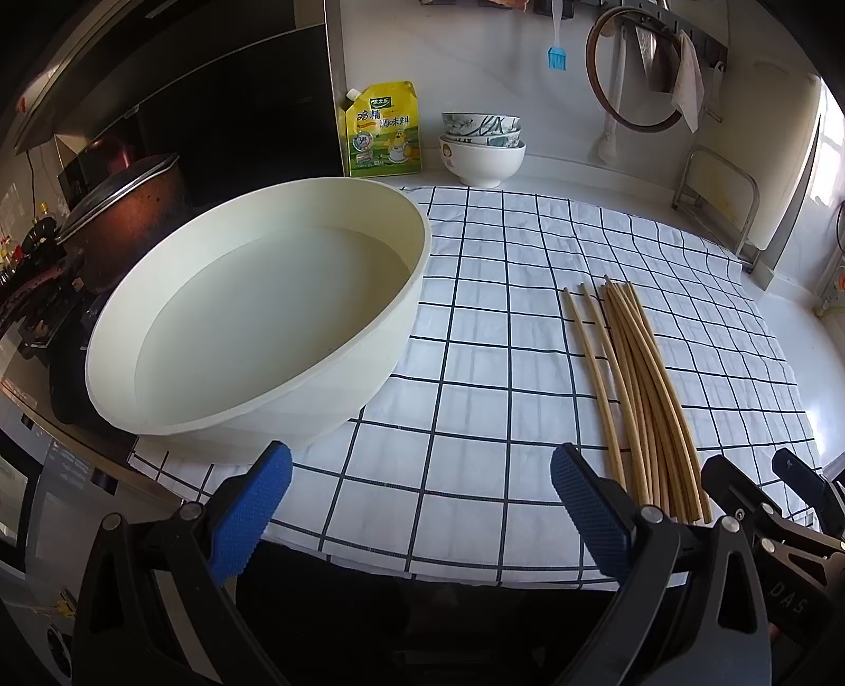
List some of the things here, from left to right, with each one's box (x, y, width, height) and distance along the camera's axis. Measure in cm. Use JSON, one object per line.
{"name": "white ceramic bowl", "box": [86, 178, 345, 285], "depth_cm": 23.7}
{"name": "checkered tablecloth", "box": [131, 186, 687, 400], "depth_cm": 17.7}
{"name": "yellow seasoning pouch", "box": [346, 81, 75, 96], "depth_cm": 45.2}
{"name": "white ceramic bowl", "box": [439, 136, 86, 52], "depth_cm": 40.4}
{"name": "white ceramic bowl", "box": [442, 112, 78, 24], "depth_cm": 36.5}
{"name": "white ceramic bowl", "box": [444, 128, 77, 20], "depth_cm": 37.5}
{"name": "wooden chopstick", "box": [562, 288, 65, 202], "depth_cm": 16.7}
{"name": "wooden chopstick", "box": [581, 283, 70, 222], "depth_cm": 14.8}
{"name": "wooden chopstick", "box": [604, 292, 50, 210], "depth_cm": 23.6}

